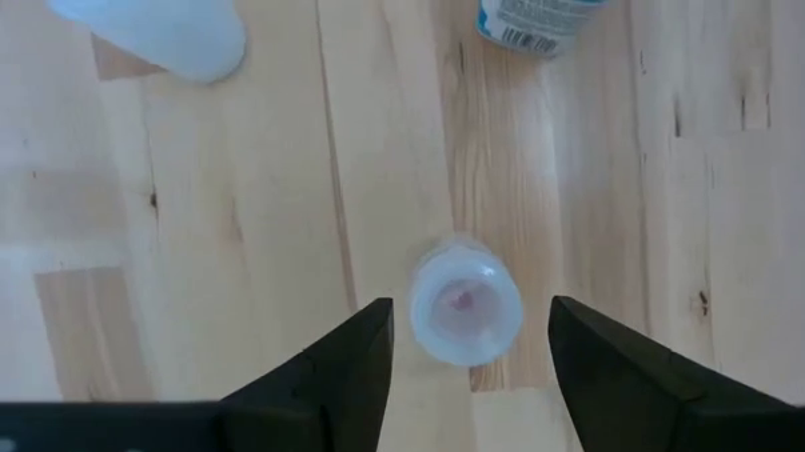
- the labelled white bottle at (541, 20) L/R of the fingertips: right
- the small translucent bottle at (463, 300) separation from fingertips: 1.2 centimeters
- Cam-frame gripper up/down to face the labelled white bottle at (541, 20): up
- TCP approach offset of the labelled white bottle at (541, 20): 5.5 centimeters
